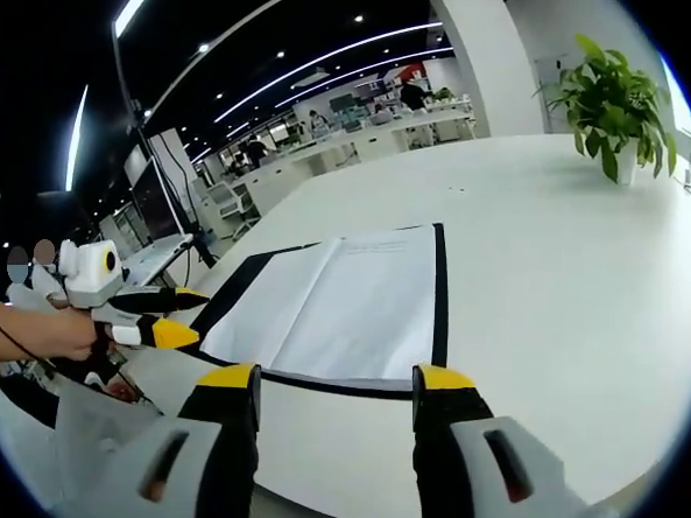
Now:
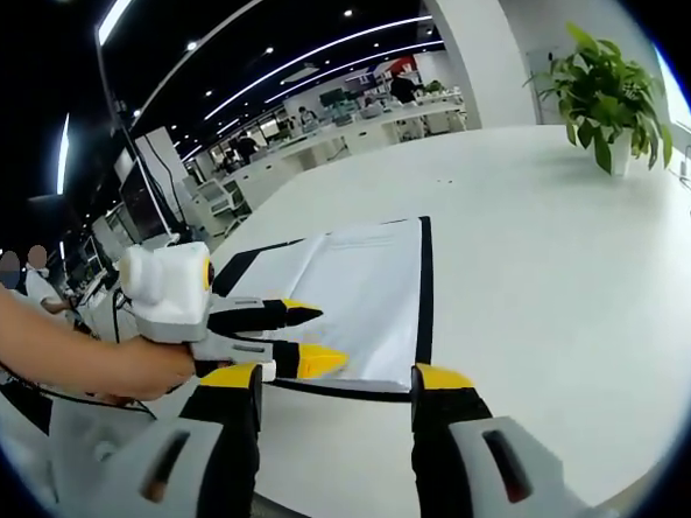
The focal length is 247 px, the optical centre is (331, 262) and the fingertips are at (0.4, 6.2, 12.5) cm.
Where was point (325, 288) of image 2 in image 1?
[341, 292]
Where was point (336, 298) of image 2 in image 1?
[352, 301]
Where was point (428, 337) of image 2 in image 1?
[443, 340]
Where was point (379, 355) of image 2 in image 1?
[397, 355]
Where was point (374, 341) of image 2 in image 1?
[392, 342]
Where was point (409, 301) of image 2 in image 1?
[424, 305]
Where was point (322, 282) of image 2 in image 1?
[338, 286]
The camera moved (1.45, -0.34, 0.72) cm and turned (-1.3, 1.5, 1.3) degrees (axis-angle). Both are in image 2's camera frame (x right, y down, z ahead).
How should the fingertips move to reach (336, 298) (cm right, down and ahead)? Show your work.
Match in image 1: (352, 301)
Lens distortion: too large to triangulate
Depth ≈ 32.0 cm
Right of the camera = (x - centre x) · depth / focal length = (336 - 331) · 32.0 / 247 = 0.6 cm
Down from the camera = (y - centre y) · depth / focal length = (298 - 262) · 32.0 / 247 = 4.7 cm
From the fingertips = (right, down, depth) - fingertips = (0.6, 4.7, 32.0) - (0.4, 6.2, 12.5) = (0.2, -1.5, 19.5) cm
Would the fingertips close on that exact spot? no
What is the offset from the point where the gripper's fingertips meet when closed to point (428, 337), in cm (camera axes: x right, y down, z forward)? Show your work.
Match in image 1: (443, 340)
Lens distortion: too large to triangulate
Depth ≈ 22.8 cm
Right of the camera ≈ 9.8 cm
Down from the camera ≈ 7.7 cm
From the fingertips = (right, down, depth) - fingertips = (9.8, 7.7, 22.8) - (0.4, 6.2, 12.5) = (9.4, 1.5, 10.3) cm
Would the fingertips close on that exact spot? no
